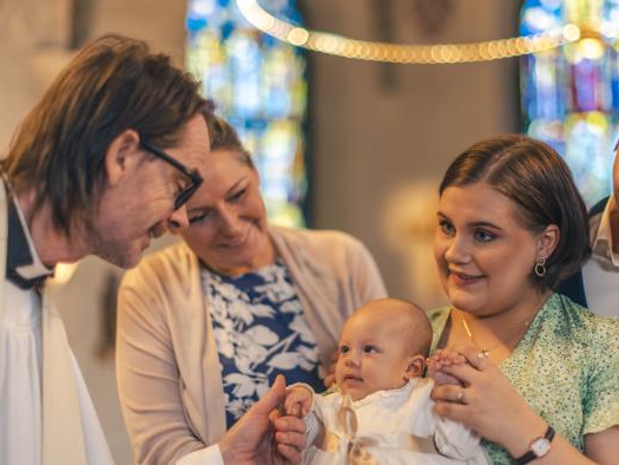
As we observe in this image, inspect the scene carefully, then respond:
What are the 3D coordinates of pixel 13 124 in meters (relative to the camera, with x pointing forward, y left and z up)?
(5.61, 1.51, 0.55)

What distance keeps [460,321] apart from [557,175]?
455 millimetres

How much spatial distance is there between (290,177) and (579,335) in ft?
24.0

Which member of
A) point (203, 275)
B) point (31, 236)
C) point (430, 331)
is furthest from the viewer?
point (203, 275)

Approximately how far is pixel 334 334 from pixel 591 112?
665 centimetres

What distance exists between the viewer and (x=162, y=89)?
233 centimetres

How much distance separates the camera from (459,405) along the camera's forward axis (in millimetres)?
2349

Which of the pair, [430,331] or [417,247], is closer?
[430,331]

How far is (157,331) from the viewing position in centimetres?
311

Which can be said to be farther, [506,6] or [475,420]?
[506,6]

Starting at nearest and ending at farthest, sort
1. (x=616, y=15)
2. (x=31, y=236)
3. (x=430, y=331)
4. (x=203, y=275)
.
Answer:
1. (x=31, y=236)
2. (x=430, y=331)
3. (x=203, y=275)
4. (x=616, y=15)

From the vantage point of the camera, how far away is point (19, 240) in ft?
7.31

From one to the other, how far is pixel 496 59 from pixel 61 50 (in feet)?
14.8

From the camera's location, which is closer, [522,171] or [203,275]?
[522,171]

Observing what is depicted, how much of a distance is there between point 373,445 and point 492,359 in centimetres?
38

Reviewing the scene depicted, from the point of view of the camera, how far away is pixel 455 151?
9.46m

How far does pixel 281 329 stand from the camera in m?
3.18

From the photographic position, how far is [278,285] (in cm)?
327

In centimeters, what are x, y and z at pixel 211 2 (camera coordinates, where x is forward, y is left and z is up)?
(958, 86, 202)

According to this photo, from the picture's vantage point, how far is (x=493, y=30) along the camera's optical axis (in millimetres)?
9555

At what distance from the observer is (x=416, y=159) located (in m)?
9.66

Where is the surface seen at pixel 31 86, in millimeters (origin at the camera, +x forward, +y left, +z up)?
(5794, 1470, 770)

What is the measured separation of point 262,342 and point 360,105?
22.7ft
